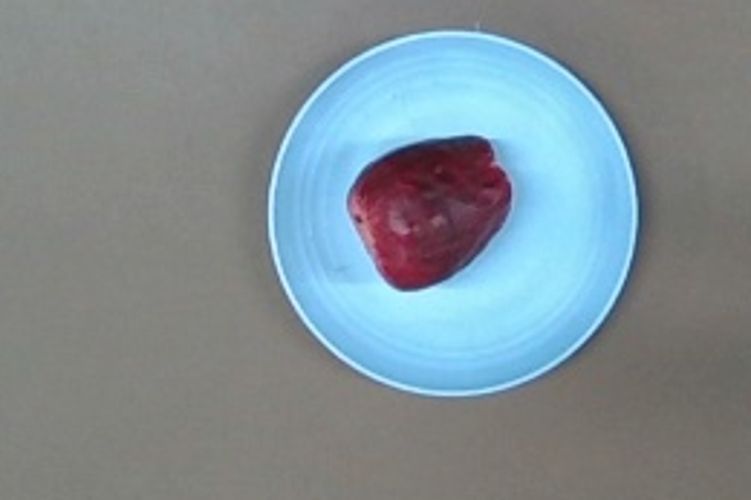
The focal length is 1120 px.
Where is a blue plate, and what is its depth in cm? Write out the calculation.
Position in the image: (475, 333)
Edge pixels: (270, 213), (636, 213)
Size in the image = 636 - 270 = 366 px
True size ~ 19.9 cm
Depth = focal length * true size / size in the image = 1120 * 19.9 / 366 = 60.9 cm
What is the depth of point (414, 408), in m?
0.64
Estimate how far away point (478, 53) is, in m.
0.61
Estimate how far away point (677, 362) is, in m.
0.64
